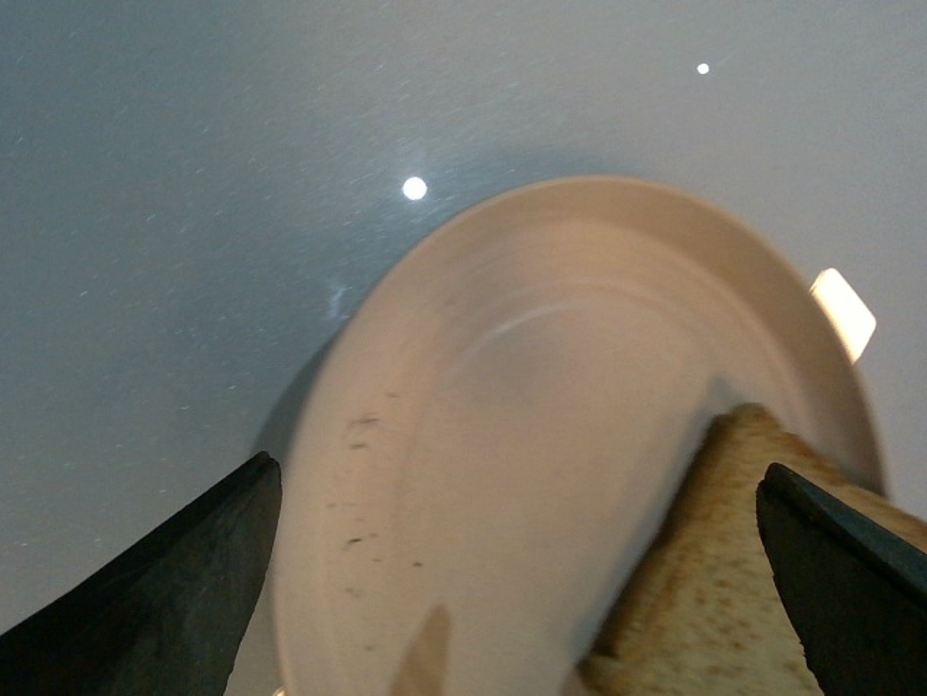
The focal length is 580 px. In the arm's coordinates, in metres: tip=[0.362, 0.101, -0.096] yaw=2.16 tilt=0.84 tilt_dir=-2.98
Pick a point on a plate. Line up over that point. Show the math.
Plate: at (493, 437)
Going straight down, the gripper lands at: (382, 478)
Offset right in the image ≈ 0.036 m
Offset up in the image ≈ 0.014 m
Image right, in the arm's axes = (cos(yaw), sin(yaw)) = (cos(2.16), sin(2.16)) = (-0.556, 0.831)
Image up, in the arm's axes = (-sin(yaw), cos(yaw)) = (-0.831, -0.556)
Move = offset right · image right + offset up · image up = 0.036 · (-0.556, 0.831) + 0.014 · (-0.831, -0.556) = (-0.032, 0.022) m
Target = tip + move = (0.362, 0.101) + (-0.032, 0.022) = (0.330, 0.123) m
Length of the move = √((-0.032)² + 0.022²) = 0.039 m
Lined up already (within 0.02 m)? 0.039 ≥ 0.02, so no
